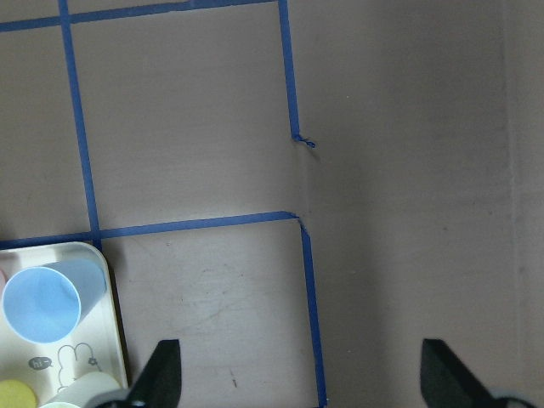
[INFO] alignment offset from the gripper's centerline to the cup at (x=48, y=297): Left: 26.4cm, down: 7.5cm.
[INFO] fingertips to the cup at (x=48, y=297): 38.1cm.
